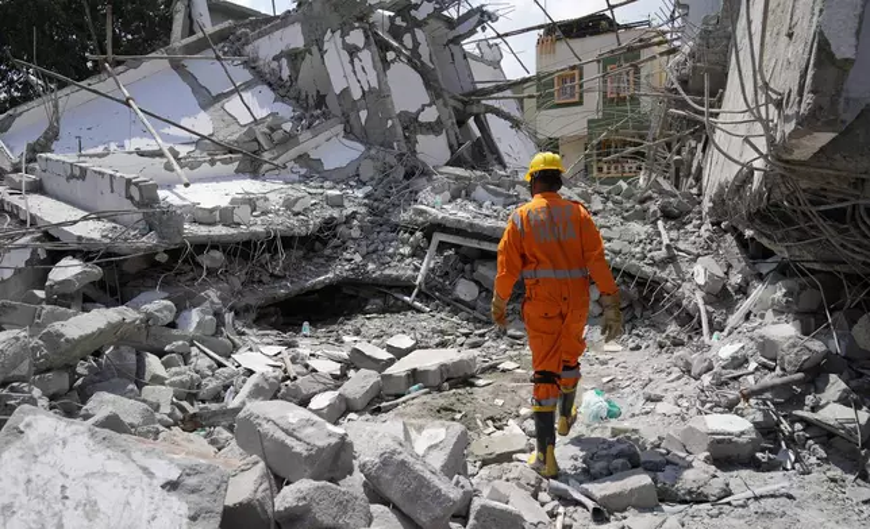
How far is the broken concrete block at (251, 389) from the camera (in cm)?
515.6
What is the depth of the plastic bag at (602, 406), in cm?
483.6
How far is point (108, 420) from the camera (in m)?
3.271
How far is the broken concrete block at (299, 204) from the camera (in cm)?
799.6
